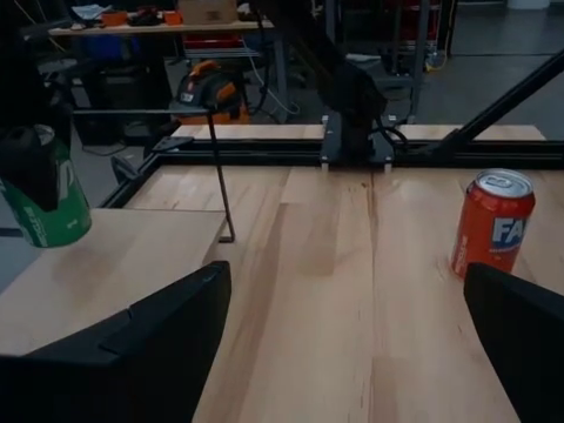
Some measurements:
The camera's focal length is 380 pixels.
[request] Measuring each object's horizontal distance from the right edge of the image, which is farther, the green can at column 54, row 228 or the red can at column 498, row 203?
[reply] the green can
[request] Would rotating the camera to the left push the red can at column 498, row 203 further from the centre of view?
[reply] yes
